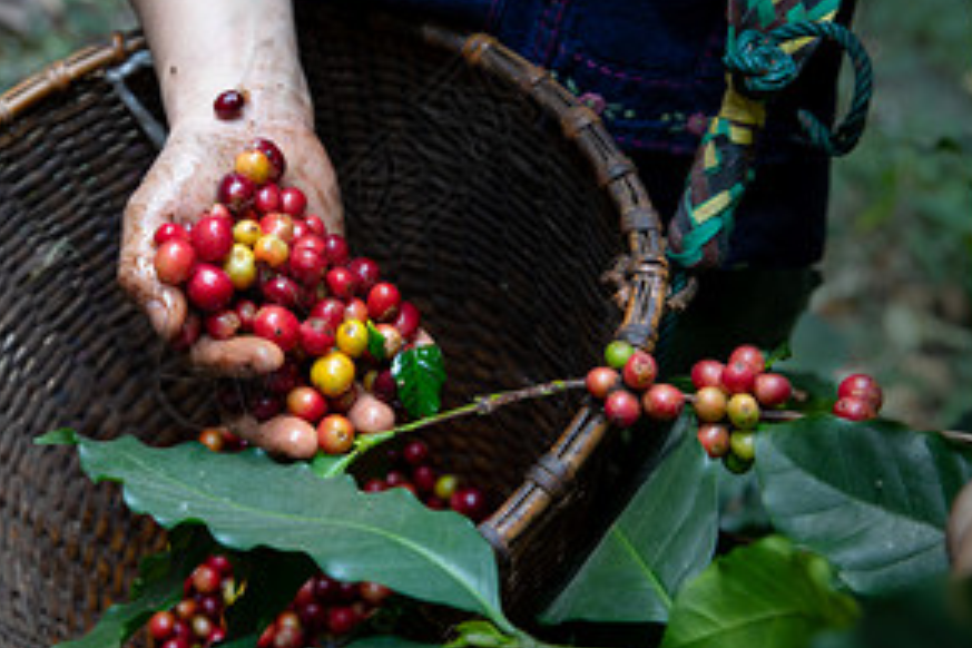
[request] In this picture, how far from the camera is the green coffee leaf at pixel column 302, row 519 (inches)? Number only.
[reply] 19.0
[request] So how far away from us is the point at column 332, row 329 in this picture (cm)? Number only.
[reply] 63.5
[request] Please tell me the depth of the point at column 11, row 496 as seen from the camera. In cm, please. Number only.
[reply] 71.0
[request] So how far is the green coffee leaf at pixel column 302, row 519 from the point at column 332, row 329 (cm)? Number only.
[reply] 16.2
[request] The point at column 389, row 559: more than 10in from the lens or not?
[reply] Yep.
